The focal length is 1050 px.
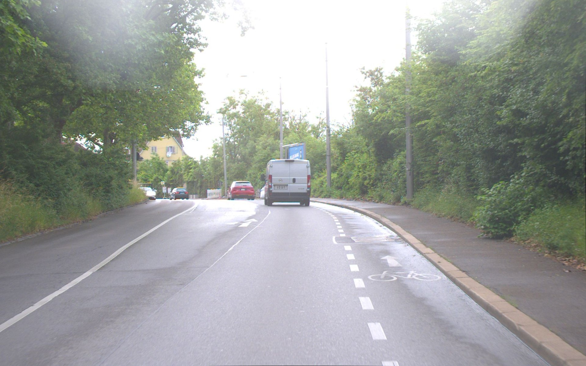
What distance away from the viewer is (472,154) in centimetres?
2921

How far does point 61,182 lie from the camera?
104ft

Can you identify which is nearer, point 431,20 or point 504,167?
point 504,167

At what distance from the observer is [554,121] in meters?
17.6

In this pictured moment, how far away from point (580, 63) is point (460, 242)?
5.80 metres

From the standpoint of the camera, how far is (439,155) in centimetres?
3731

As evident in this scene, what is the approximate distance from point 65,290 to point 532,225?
28.4 feet

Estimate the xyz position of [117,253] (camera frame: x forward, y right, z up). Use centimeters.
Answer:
(1964, -326, -138)

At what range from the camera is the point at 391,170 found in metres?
50.4

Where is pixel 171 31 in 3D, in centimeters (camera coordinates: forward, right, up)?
(4043, -461, 569)

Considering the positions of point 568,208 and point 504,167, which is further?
point 504,167

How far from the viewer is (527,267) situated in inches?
571

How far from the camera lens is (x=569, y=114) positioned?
57.1 feet

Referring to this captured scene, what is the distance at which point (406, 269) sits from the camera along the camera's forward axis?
15492 millimetres

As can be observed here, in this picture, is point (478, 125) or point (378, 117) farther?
point (378, 117)

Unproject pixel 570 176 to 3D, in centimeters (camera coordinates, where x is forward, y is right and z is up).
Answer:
(1914, 512, 5)

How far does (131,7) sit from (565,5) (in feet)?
79.3

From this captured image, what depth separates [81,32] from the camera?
3409 cm

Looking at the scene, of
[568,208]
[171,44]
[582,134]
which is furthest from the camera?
[171,44]

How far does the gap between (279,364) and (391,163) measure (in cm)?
4356

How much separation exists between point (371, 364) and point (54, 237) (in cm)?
1905

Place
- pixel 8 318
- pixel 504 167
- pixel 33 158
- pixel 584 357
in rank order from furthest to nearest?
pixel 33 158, pixel 504 167, pixel 8 318, pixel 584 357

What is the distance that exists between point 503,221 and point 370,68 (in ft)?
122
